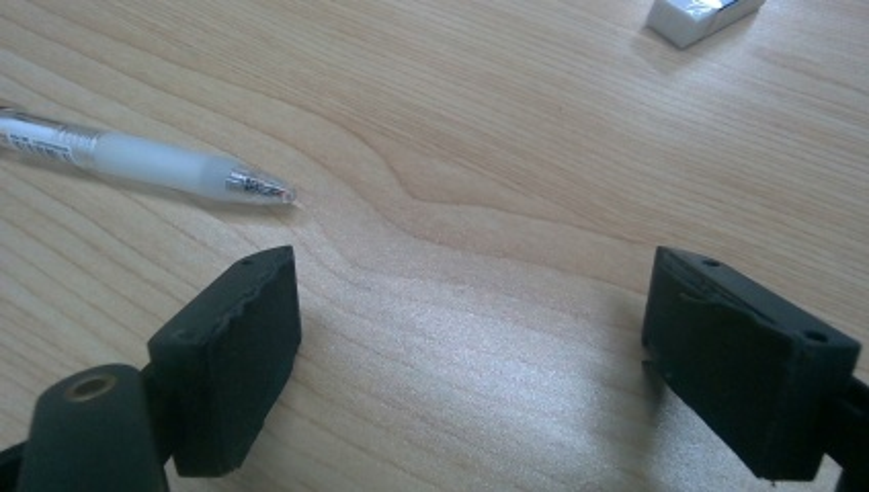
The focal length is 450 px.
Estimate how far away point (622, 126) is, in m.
0.13
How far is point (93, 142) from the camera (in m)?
0.12
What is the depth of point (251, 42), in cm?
15.2
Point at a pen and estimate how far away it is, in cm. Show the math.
Pixel: (132, 158)
Edge pixels: (141, 183), (150, 141)
Size in the image = sqrt((150 - 141)^2 + (183 - 141)^2) = 43 px
True size: about 1.1 cm
Depth = focal length * true size / size in the image = 450 * 1.1 / 43 = 11.5 cm
